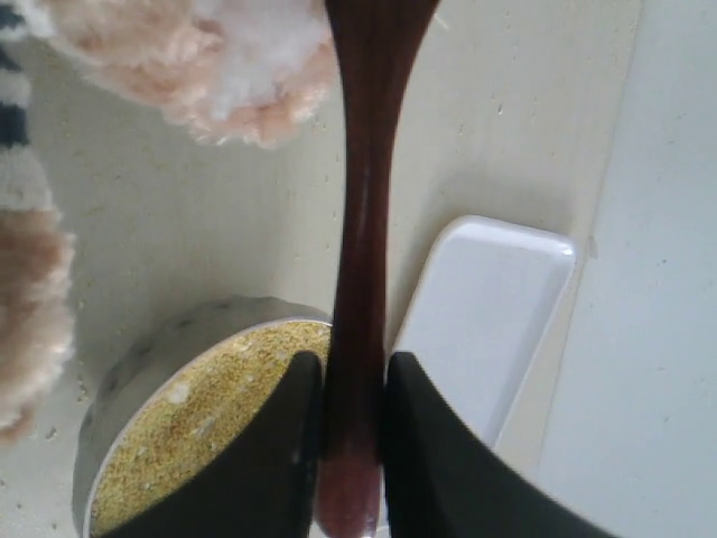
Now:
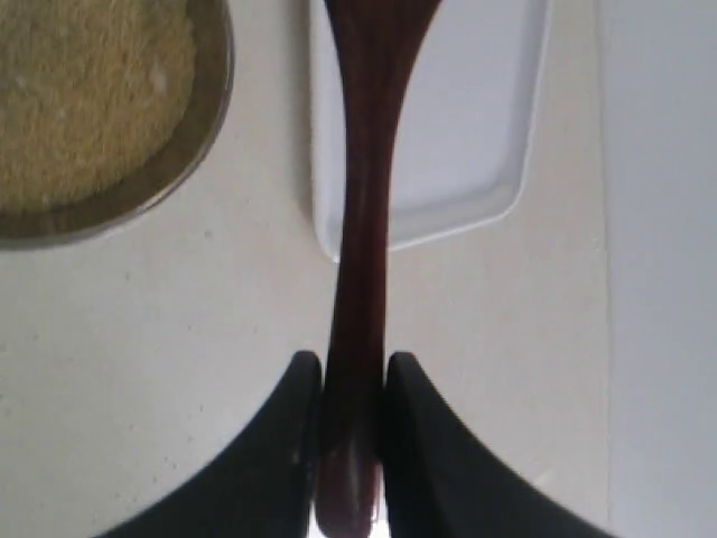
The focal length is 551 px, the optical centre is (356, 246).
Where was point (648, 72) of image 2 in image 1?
[588, 400]
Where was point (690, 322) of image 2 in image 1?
out of view
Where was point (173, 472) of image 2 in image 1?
out of view
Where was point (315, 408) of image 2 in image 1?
on the gripper
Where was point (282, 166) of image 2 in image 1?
hidden
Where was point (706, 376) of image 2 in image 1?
out of view
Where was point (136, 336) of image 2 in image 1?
out of view
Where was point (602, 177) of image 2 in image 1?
[537, 455]
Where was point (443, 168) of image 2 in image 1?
hidden
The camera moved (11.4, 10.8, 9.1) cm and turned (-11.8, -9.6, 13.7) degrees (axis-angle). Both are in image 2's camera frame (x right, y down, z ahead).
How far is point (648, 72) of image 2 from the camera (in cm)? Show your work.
Same point in image 1: (588, 400)
Lens distortion: small
Corrected for the turn = (588, 400) rotated by (11.8, 9.6, -13.7) degrees = (717, 218)
Parallax in y = 218 − 72 = 146 px
Pixels from centre = 218 − 246 = -28 px
Depth = (focal length × move down − pixels from centre × move ahead) / parallax = (551 × 10.8 − (-28) × 9.1) / 146 = (5950.8 − (-254.8)) / 146 = 6205.6 / 146 = 42.5 cm
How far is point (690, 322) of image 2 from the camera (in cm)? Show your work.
Same point in image 1: out of view, so can't triangulate
Depth by eye ≈ 54.8 cm
